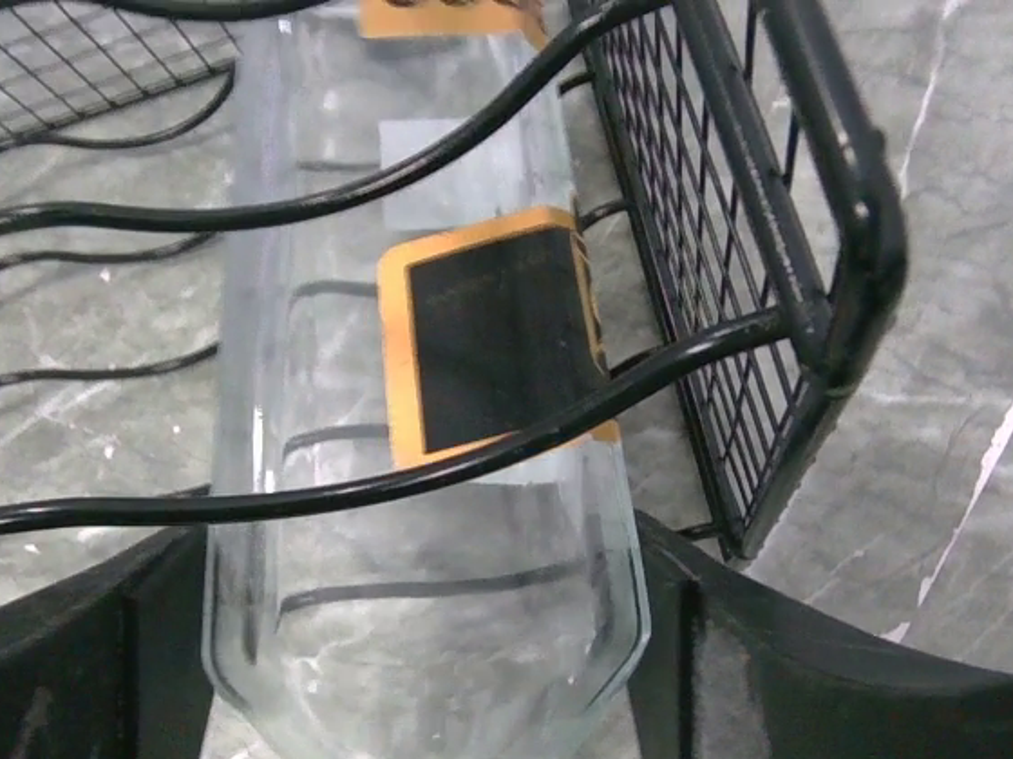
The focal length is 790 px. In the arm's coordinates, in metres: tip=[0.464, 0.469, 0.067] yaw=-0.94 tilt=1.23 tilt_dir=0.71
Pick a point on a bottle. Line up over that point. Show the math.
Bottle: at (426, 622)
Spot straight below the gripper: (423, 528)
Error right in the image ≈ 0.008 m
Error up in the image ≈ -0.019 m
Image right, in the arm's axes = (cos(yaw), sin(yaw)) = (cos(-0.94), sin(-0.94)) = (0.590, -0.808)
Image up, in the arm's axes = (-sin(yaw), cos(yaw)) = (0.808, 0.590)
Move = error right × image right + error up × image up = 0.008 × (0.590, -0.808) + (-0.019) × (0.808, 0.590) = (-0.011, -0.018) m
Goal = tip + move = (0.464, 0.469) + (-0.011, -0.018) = (0.453, 0.451) m
Distance to move = √((-0.011)² + (-0.018)²) = 0.021 m
Lined up before moving (within 0.02 m)? 0.021 ≥ 0.02, so no
